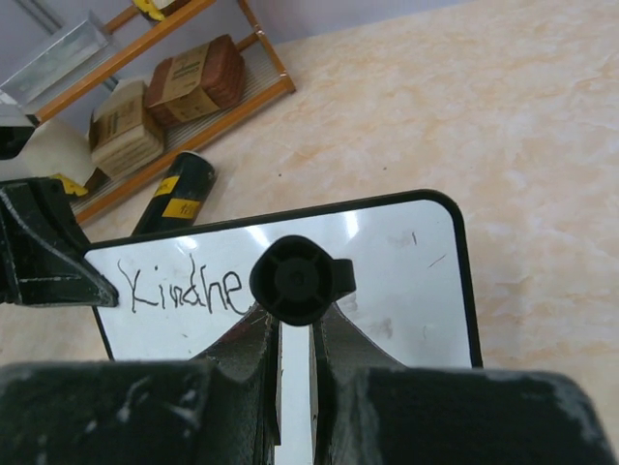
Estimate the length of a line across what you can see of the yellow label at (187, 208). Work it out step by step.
True size ≈ 4.3 cm
Endpoints: (167, 207), (199, 209)
Size in pixels = √((199 − 167)² + (209 − 207)²) = 32 px
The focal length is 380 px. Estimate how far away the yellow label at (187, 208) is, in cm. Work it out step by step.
Depth = focal length × true size ÷ size in pixels = 380 × 4.3 ÷ 32 = 51.1 cm
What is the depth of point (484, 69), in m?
0.44
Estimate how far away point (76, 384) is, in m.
0.03
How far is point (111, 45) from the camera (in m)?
0.54
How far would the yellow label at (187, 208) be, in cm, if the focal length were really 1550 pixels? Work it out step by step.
Depth = focal length × true size ÷ size in pixels = 1550 × 4.3 ÷ 32 = 208.3 cm
